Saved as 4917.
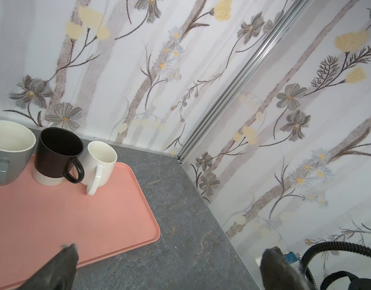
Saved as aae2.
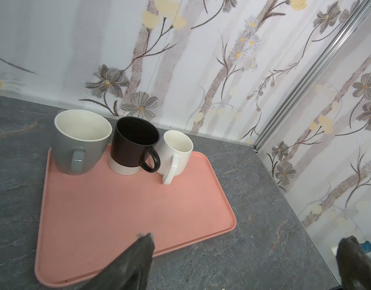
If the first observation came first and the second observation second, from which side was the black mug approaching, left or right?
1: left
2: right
1: left
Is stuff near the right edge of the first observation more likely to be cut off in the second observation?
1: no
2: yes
2: yes
